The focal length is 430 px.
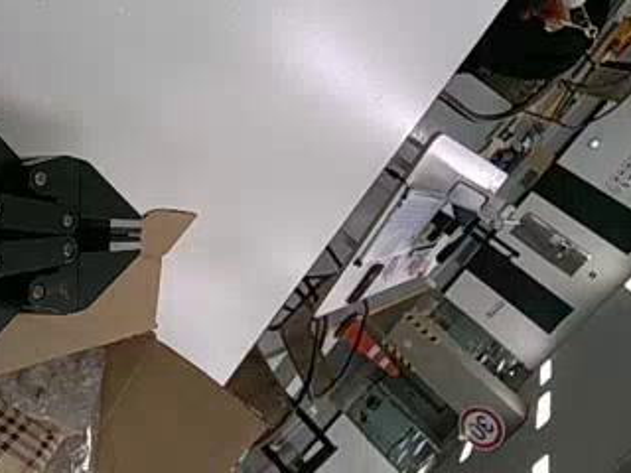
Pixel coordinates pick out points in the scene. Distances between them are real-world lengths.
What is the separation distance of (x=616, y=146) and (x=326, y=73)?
26.915 ft

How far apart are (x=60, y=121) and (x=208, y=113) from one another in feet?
0.315

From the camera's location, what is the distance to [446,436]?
846.0 cm

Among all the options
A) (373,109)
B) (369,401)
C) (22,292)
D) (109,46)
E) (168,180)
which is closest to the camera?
(22,292)

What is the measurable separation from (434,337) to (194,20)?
8.123 metres

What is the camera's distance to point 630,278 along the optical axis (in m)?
7.481

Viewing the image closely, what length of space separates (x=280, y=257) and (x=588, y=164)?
26.924ft

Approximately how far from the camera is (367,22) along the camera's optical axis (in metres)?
0.347

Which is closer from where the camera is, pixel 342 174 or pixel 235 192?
pixel 235 192

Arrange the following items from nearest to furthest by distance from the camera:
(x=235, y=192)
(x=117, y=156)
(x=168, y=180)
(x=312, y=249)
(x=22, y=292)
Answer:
(x=22, y=292)
(x=117, y=156)
(x=168, y=180)
(x=235, y=192)
(x=312, y=249)

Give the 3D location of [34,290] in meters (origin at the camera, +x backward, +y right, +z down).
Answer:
(-0.135, -0.090, 0.017)

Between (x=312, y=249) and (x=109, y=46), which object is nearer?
(x=109, y=46)

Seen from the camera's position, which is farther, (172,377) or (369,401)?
(369,401)

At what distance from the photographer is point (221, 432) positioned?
0.277 metres

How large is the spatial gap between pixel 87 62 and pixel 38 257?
0.399ft

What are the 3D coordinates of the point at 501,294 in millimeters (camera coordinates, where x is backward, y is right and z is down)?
(-8308, 3619, 1132)

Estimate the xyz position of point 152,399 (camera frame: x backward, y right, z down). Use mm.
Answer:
(-280, -107, 107)

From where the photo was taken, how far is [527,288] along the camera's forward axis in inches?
319.77

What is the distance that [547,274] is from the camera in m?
8.015

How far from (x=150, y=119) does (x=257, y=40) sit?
0.286 ft

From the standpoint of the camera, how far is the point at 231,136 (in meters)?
0.320

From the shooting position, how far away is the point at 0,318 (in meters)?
0.132

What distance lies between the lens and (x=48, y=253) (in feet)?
0.443
